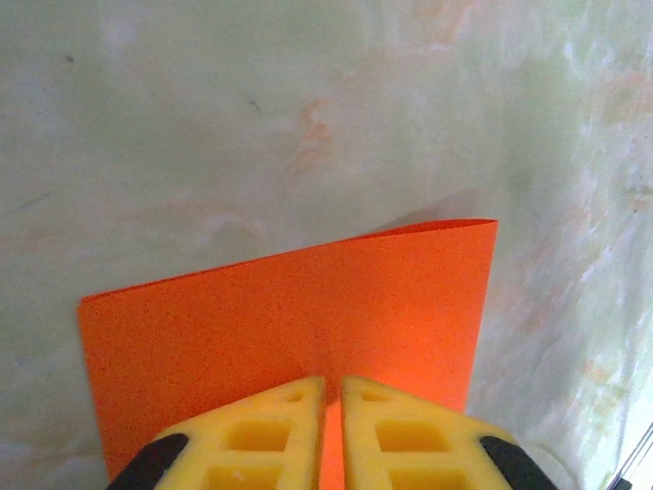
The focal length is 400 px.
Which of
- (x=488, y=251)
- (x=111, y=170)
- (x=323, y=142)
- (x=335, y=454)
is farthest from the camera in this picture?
(x=488, y=251)

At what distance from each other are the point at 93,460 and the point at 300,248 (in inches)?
1.98

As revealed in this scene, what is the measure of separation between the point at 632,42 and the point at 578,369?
0.537 feet

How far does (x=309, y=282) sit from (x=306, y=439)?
0.03 m

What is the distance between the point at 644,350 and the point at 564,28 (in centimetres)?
31.5

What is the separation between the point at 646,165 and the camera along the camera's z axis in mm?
213

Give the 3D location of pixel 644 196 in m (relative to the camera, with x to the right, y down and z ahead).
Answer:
(0.179, -0.027, 0.223)

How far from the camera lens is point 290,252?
79 millimetres

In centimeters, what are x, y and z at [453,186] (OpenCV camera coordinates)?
(3.4, -1.6, 10.8)

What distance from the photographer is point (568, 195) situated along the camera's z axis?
15.8cm

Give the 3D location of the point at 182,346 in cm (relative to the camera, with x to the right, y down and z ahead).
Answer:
(-2.5, 1.8, 6.9)

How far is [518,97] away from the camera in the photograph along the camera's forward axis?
118mm

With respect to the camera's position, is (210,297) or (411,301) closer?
(210,297)

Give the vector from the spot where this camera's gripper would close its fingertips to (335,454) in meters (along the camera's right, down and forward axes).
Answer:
(0.001, 0.024, 0.006)

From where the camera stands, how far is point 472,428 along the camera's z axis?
0.07 meters

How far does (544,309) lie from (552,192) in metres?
0.05

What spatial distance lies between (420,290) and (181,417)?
0.210ft

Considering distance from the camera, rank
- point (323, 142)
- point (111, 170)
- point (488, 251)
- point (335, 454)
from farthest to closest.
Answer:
1. point (488, 251)
2. point (335, 454)
3. point (323, 142)
4. point (111, 170)

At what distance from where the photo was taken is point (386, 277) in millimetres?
96

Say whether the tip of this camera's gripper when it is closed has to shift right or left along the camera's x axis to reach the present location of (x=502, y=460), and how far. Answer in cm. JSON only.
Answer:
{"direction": "right", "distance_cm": 2.4}

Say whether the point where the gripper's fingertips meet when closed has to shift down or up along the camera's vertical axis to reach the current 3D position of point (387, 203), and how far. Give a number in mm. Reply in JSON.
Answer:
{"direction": "up", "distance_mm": 39}

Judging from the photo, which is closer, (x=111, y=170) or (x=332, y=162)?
(x=111, y=170)

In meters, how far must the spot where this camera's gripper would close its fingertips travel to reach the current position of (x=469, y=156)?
0.07

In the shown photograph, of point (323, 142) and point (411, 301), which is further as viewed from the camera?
point (411, 301)

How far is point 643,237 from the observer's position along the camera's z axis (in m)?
0.24

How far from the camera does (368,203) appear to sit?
0.09 metres

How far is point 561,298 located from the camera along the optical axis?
0.18m
